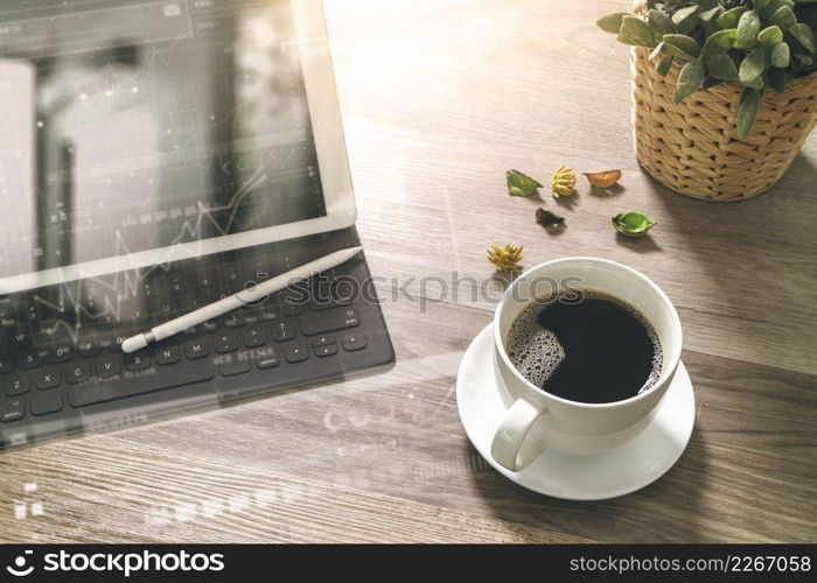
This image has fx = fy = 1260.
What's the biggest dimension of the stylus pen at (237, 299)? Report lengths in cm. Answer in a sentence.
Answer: End to end, the stylus pen at (237, 299) spans about 16.4 centimetres.
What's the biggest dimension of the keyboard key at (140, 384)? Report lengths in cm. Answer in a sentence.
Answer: End to end, the keyboard key at (140, 384) spans about 9.0 centimetres.
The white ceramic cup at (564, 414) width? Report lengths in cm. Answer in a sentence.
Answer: The white ceramic cup at (564, 414) is roughly 9.9 centimetres across.
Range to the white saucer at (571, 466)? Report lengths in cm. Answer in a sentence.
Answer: By my estimate, the white saucer at (571, 466) is 72.7 centimetres from the camera.
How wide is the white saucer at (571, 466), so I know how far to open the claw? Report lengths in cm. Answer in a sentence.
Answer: The breadth of the white saucer at (571, 466) is about 13.2 centimetres.
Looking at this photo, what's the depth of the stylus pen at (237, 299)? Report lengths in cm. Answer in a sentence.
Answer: The stylus pen at (237, 299) sits 80.4 centimetres from the camera.
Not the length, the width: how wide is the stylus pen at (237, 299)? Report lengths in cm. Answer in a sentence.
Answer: The true width of the stylus pen at (237, 299) is 0.9 centimetres.
